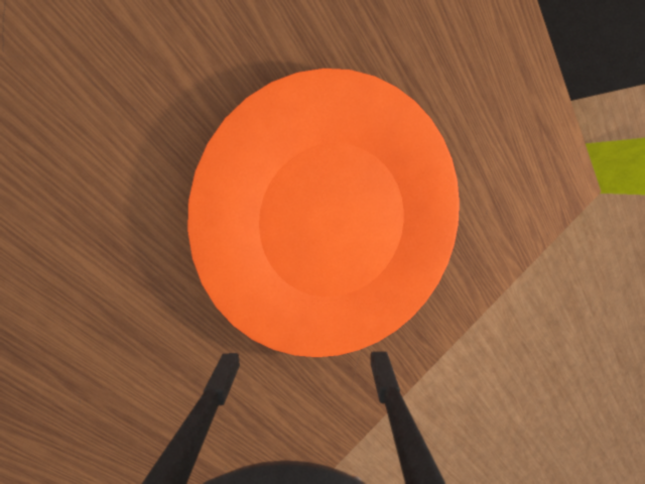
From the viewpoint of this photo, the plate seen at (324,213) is 8.8 in away.
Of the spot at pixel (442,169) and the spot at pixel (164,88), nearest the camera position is the spot at pixel (164,88).
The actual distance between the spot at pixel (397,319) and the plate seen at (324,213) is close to 4.4 in.
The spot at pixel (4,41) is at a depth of 6.0 in.
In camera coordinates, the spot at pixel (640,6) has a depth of 15.1 in.
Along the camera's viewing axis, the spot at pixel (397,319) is 9.8 in out.
